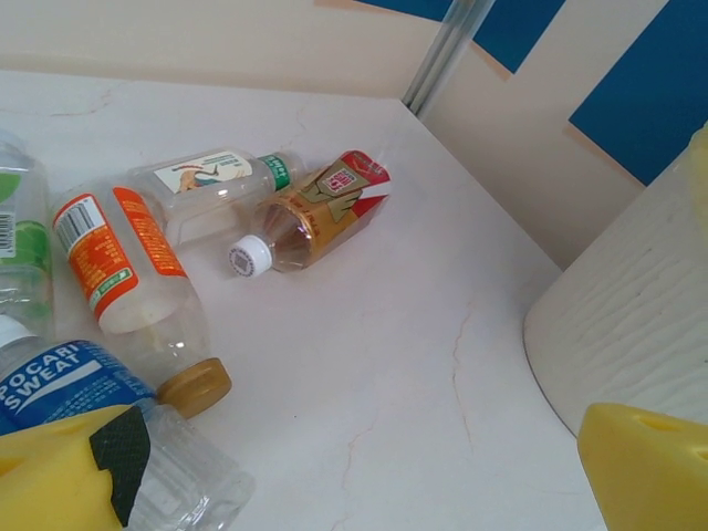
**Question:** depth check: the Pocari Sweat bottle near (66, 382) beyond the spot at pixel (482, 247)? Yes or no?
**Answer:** No

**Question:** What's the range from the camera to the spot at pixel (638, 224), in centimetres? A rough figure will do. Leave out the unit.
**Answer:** 32

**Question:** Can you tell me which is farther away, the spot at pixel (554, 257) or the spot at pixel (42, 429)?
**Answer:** spot at pixel (554, 257)

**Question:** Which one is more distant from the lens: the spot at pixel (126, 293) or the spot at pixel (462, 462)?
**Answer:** spot at pixel (462, 462)

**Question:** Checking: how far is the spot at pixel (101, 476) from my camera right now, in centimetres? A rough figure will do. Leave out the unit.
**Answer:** 8

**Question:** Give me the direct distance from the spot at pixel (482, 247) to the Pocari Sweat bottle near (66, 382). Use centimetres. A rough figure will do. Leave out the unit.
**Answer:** 45

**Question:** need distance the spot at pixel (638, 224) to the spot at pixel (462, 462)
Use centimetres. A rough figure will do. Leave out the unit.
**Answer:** 22

